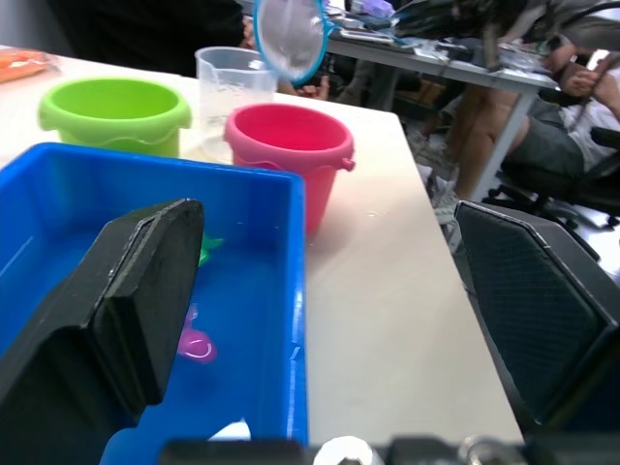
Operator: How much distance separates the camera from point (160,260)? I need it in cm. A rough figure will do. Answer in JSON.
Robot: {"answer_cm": 7}
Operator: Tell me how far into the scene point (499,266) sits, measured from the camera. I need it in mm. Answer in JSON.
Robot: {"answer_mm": 78}
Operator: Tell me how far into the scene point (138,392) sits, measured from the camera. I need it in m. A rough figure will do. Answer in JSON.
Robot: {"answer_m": 0.07}
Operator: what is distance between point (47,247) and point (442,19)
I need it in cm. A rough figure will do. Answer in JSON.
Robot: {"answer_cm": 39}
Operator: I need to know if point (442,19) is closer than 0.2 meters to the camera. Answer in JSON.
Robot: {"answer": false}
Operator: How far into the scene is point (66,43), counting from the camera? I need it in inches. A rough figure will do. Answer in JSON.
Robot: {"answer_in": 32}
